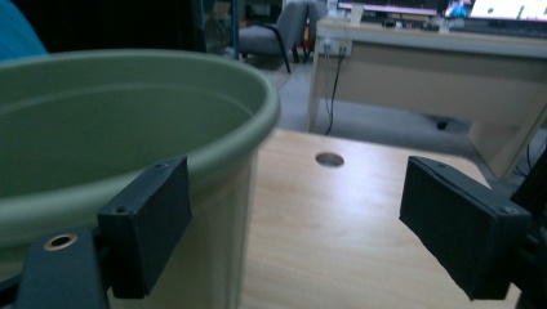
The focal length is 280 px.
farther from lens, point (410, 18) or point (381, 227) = Point (410, 18).
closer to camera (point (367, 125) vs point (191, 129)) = Point (191, 129).
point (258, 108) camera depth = 20.1 centimetres.
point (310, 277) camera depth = 28.8 centimetres.
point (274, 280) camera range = 28.4 centimetres.
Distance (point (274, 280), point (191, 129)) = 17.2 centimetres.
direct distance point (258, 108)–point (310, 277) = 18.8 centimetres.
